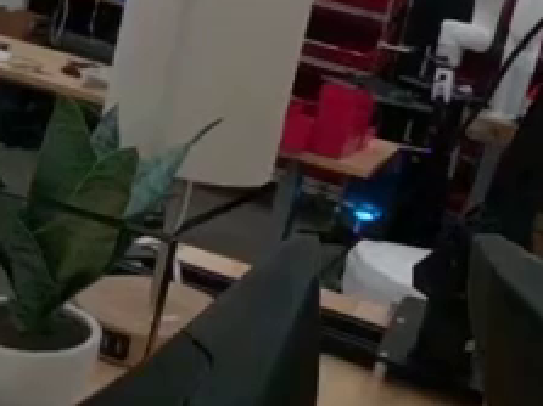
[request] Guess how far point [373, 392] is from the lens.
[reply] 73.1 cm
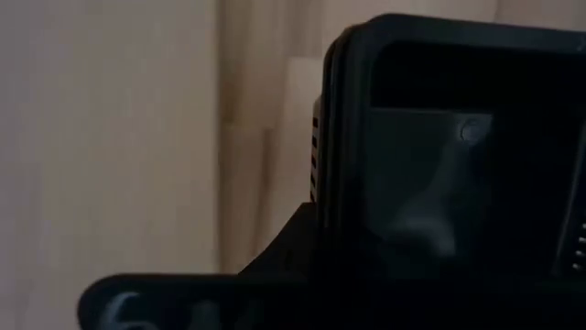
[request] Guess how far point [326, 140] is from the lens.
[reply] 7.8 cm
